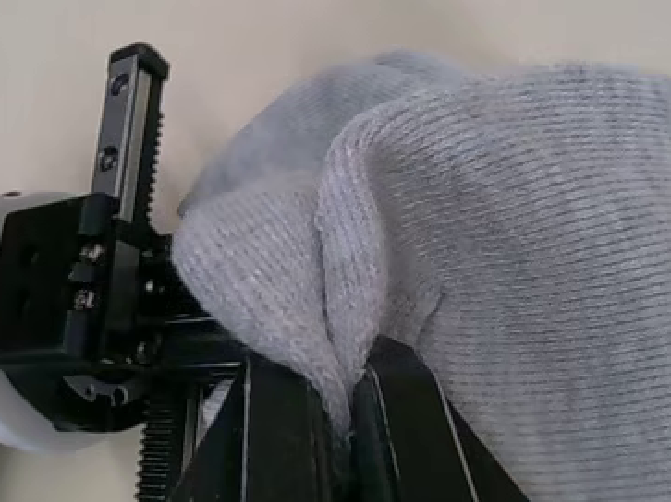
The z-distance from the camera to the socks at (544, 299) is 10.9 cm.
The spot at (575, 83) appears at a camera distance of 11.0 cm.
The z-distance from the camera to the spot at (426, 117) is 10.5 cm.
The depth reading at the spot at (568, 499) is 10.4 cm.
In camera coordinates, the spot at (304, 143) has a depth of 16.7 cm.
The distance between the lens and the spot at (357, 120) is 10.5 cm.
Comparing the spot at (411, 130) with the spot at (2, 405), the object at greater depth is the spot at (2, 405).
